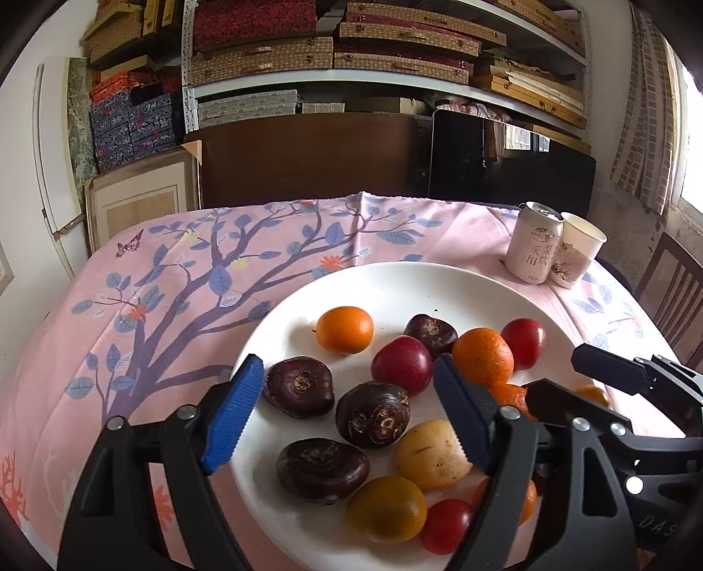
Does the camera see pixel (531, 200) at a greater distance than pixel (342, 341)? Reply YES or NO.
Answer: YES.
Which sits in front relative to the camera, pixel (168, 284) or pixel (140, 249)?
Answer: pixel (168, 284)
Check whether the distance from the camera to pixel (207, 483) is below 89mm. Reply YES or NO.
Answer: YES.
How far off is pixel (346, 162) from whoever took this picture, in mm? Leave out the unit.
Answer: 919
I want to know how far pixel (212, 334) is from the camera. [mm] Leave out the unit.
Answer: 211
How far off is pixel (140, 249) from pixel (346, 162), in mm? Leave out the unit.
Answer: 782
